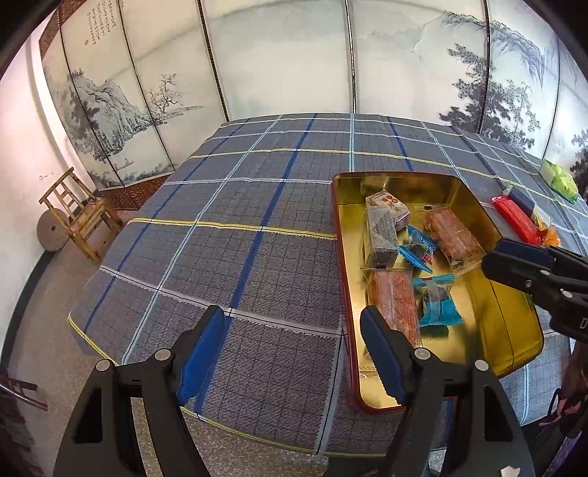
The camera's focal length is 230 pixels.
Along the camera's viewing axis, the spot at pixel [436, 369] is 2.4 inches out.
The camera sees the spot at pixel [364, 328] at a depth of 4.1 inches.
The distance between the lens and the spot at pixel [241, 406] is 5.7 inches.
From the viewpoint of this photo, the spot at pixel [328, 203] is 11.3 inches away.
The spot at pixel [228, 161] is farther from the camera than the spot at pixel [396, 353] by 13.4 inches.
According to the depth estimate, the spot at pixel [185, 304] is 8.4 inches from the camera.
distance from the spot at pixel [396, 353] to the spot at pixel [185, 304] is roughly 8.1 inches
